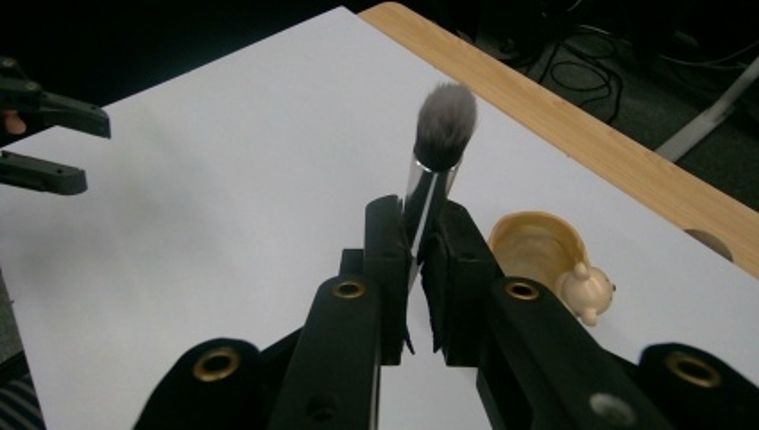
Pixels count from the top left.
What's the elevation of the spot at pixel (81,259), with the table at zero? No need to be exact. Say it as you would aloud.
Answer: Zero centimetres.
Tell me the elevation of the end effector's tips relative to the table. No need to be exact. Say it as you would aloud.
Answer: Twenty-one centimetres.
